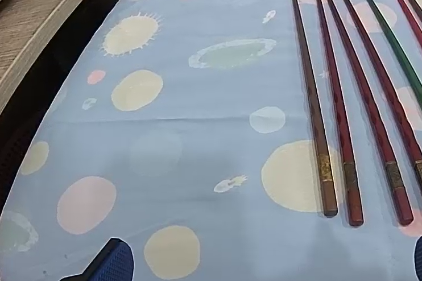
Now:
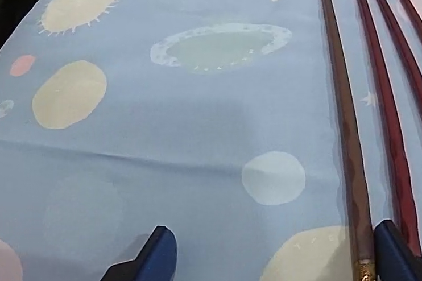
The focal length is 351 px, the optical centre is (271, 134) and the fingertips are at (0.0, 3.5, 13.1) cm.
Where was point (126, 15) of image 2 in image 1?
[167, 40]
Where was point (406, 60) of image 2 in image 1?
[349, 50]
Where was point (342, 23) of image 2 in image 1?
[308, 32]
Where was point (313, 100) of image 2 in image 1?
[290, 78]
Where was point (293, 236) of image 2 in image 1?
[280, 146]
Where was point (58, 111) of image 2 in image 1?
[131, 100]
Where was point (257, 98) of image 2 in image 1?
[256, 80]
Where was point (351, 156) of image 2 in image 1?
[313, 105]
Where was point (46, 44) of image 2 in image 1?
[112, 62]
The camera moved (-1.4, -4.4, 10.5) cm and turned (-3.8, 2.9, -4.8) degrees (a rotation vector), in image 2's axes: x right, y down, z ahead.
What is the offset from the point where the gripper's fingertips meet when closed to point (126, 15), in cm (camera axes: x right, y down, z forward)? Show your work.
In image 1: (167, 40)
Lens distortion: too large to triangulate
Depth ≈ 20.0 cm
Right of the camera ≈ -9.2 cm
Down from the camera ≈ -7.6 cm
From the fingertips = (right, down, depth) - fingertips = (-9.2, -7.6, 20.0) - (0.0, 3.5, 13.1) = (-9.2, -11.1, 6.9) cm
Is that point where the fingertips would close? no
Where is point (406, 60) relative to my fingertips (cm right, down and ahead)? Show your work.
In image 1: (349, 50)
Lens distortion: too large to triangulate
Depth ≈ 16.7 cm
Right of the camera ≈ 6.9 cm
Down from the camera ≈ -3.8 cm
From the fingertips = (right, down, depth) - fingertips = (6.9, -3.8, 16.7) - (0.0, 3.5, 13.1) = (6.9, -7.3, 3.6) cm
Is that point where the fingertips would close? no
